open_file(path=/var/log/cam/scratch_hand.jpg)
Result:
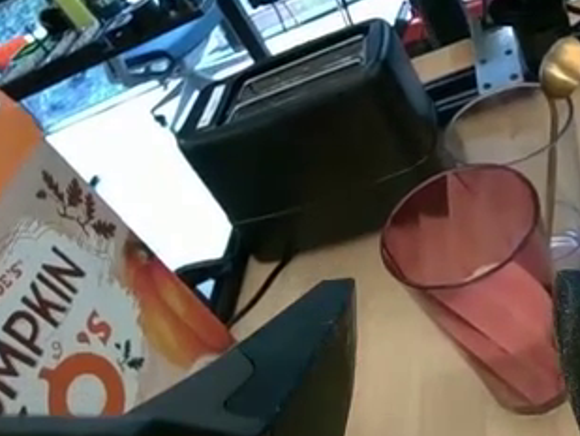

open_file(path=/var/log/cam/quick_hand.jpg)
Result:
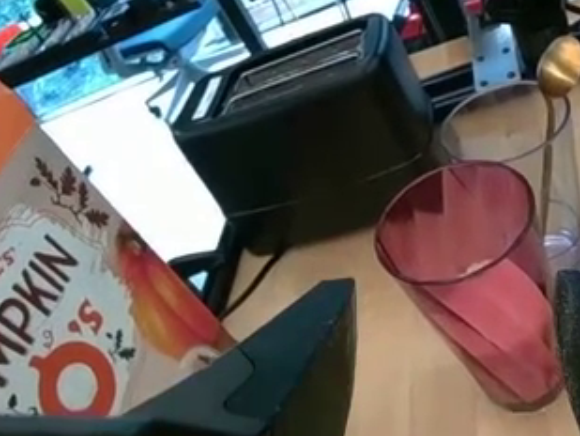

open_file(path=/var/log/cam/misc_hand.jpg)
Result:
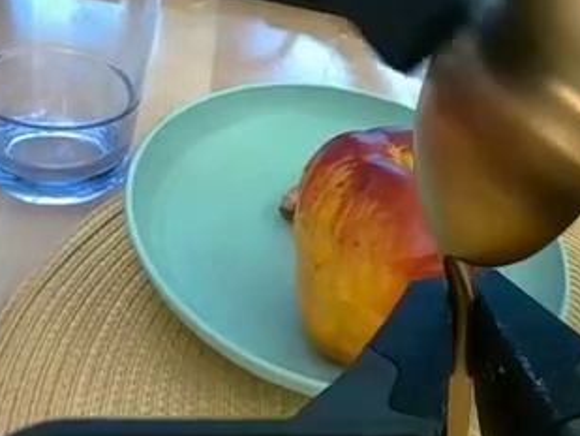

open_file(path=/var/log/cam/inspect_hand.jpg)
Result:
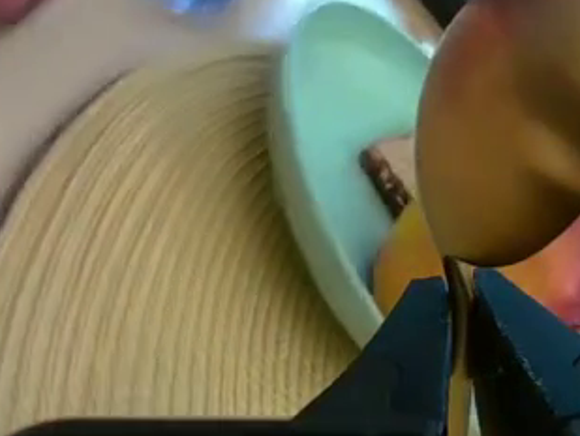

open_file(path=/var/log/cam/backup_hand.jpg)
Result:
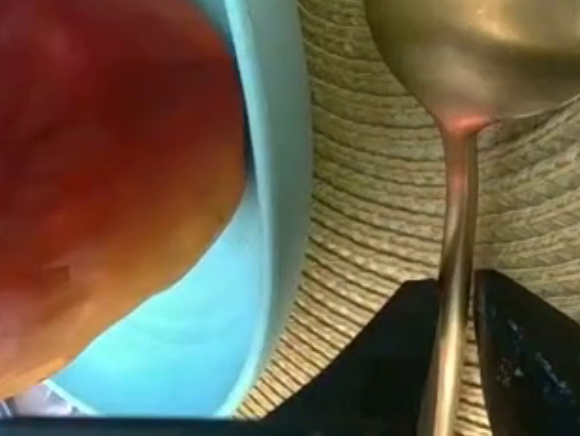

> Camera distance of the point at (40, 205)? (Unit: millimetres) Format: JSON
{"estimate_mm": 84}
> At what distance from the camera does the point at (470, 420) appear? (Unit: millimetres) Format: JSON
{"estimate_mm": 111}
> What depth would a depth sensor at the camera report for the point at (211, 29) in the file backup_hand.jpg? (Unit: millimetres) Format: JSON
{"estimate_mm": 108}
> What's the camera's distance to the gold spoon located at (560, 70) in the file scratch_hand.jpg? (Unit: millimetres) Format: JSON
{"estimate_mm": 360}
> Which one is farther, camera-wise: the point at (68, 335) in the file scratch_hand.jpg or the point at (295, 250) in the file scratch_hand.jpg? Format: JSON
{"estimate": "point at (295, 250) in the file scratch_hand.jpg"}
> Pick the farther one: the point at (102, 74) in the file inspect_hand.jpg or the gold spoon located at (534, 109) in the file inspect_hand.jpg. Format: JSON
{"estimate": "point at (102, 74) in the file inspect_hand.jpg"}
